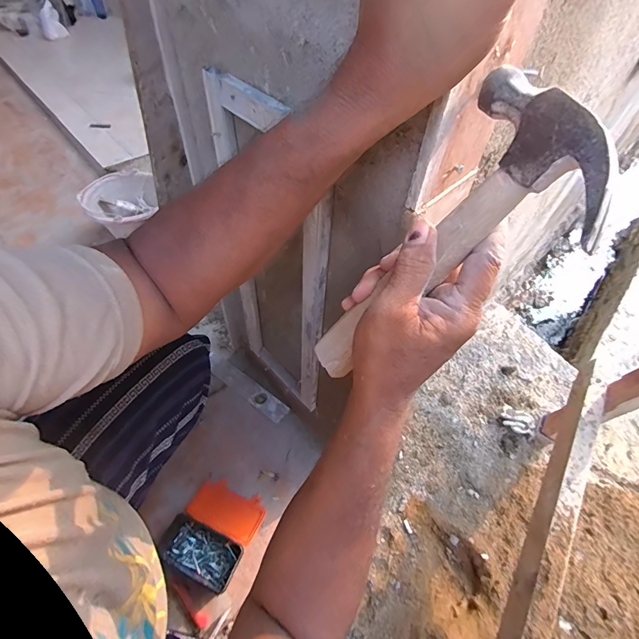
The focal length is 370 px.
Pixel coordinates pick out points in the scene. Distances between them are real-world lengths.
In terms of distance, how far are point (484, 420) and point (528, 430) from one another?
0.101 metres

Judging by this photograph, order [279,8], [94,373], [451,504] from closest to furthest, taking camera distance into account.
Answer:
[94,373] → [279,8] → [451,504]

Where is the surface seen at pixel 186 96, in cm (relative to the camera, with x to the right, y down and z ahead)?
(-17.8, -30.0, 49.2)

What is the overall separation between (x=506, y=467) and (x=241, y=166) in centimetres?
92.4

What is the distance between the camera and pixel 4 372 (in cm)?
20.8

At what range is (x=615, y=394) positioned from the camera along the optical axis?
70.8cm

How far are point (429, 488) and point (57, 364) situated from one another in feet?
2.686

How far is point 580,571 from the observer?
2.215 feet

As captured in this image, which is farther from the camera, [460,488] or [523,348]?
[523,348]

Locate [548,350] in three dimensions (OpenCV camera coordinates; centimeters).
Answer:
(70.0, 9.3, 112.3)

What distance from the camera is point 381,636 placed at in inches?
25.04

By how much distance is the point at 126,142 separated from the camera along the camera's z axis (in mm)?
1517

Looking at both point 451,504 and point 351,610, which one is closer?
point 351,610

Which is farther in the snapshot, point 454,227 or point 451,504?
point 451,504

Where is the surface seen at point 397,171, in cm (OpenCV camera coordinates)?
(6.2, -11.8, 29.3)

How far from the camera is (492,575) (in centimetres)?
68.7

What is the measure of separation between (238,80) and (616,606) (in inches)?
37.79

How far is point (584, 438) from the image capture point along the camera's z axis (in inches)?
25.98

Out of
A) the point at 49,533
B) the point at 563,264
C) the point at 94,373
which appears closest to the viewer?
the point at 49,533

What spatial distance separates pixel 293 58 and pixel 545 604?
0.716 metres

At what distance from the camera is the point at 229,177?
263 millimetres

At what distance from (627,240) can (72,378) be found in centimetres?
267.9

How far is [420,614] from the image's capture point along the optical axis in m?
0.635
